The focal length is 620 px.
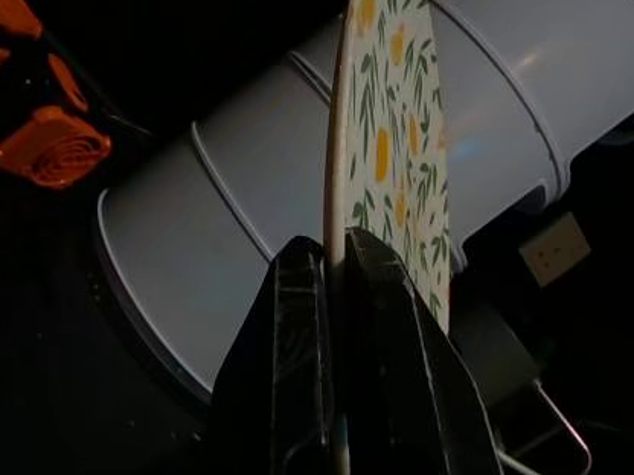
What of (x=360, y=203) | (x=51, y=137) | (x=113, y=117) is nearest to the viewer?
(x=360, y=203)

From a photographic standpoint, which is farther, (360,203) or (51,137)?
(51,137)

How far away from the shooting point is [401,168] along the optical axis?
0.160 metres

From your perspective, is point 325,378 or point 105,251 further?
point 105,251

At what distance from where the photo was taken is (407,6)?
0.169m

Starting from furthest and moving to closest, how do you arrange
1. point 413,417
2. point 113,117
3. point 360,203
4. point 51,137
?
point 113,117 > point 51,137 > point 360,203 > point 413,417

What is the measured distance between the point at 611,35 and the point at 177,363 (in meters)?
0.377

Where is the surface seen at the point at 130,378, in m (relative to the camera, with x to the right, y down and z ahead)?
(-0.123, 0.093, 0.411)

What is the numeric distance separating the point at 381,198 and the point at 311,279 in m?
0.052

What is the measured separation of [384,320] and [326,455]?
0.020 meters

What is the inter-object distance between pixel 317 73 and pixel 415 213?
0.918 ft

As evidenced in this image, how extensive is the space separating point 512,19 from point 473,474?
0.408 meters

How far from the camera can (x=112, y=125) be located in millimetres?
523

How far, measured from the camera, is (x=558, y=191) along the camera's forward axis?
468 millimetres

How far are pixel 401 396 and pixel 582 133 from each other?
1.414 feet

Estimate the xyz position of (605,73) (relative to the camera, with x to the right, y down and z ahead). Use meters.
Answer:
(0.203, -0.115, 0.435)

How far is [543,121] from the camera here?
428 mm

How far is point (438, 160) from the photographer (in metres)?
0.234

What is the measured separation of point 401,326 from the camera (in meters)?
0.080

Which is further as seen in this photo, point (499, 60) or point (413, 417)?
point (499, 60)

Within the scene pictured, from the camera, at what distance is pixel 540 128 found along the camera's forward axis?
43.3cm

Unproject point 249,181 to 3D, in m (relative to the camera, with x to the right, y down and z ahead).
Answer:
(-0.047, -0.039, 0.426)

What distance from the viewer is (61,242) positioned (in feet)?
1.390
